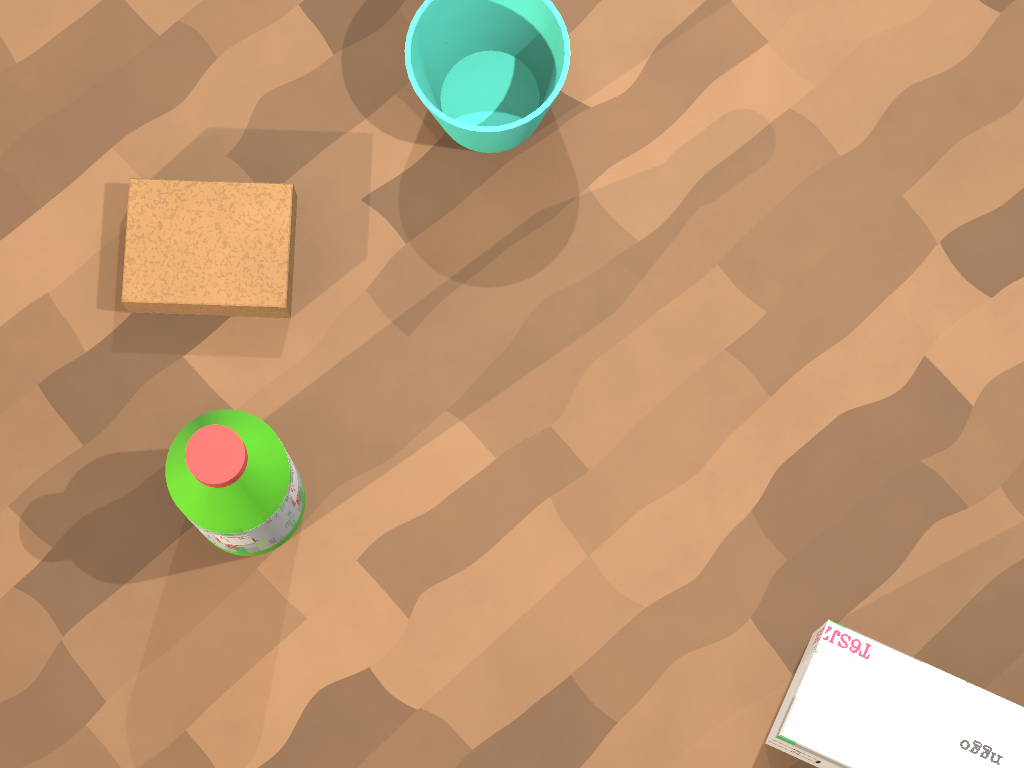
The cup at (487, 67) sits 1.50 m from the camera.
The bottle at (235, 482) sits 1.32 m from the camera.
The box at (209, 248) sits 1.46 m from the camera.
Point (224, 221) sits 1.46 m from the camera.
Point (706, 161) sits 1.50 m from the camera.
